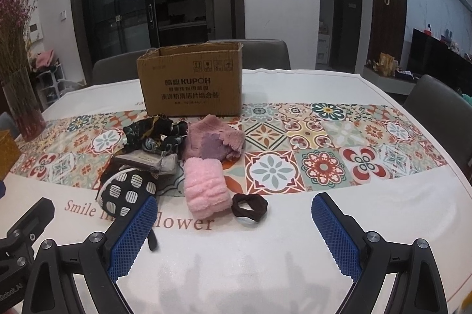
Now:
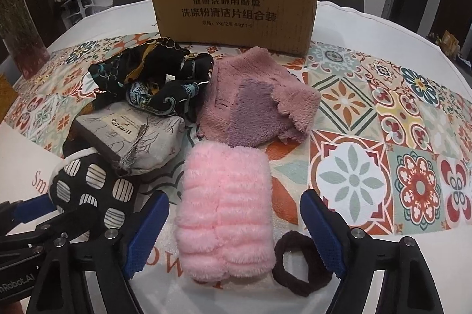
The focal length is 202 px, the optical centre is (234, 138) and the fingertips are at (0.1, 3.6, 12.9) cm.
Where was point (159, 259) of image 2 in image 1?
[173, 223]
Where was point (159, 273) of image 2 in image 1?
[175, 230]
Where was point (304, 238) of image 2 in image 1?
[245, 195]
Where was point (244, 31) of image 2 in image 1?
[200, 105]
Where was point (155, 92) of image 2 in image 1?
[160, 142]
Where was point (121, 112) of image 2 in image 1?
[141, 154]
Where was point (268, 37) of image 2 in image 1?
[215, 108]
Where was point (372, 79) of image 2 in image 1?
[286, 118]
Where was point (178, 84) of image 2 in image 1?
[172, 137]
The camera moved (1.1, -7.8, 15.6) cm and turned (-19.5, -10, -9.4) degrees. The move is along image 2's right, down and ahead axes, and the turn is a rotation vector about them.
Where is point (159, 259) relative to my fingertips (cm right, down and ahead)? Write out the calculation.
In image 1: (173, 223)
Lens distortion: too large to triangulate
Estimated depth ≈ 12.5 cm
Right of the camera ≈ -5.7 cm
Down from the camera ≈ 9.2 cm
Offset = (right, down, depth) − fingertips = (-5.7, 9.2, 12.5) − (0.1, 3.6, 12.9) = (-5.8, 5.6, -0.4) cm
Is that point where the fingertips would close? no
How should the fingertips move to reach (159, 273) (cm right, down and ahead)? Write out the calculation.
In image 1: (175, 230)
Lens distortion: too large to triangulate
Estimated depth ≈ 11.8 cm
Right of the camera ≈ -5.6 cm
Down from the camera ≈ 10.2 cm
Offset = (right, down, depth) − fingertips = (-5.6, 10.2, 11.8) − (0.1, 3.6, 12.9) = (-5.7, 6.6, -1.1) cm
Is that point where the fingertips would close? no
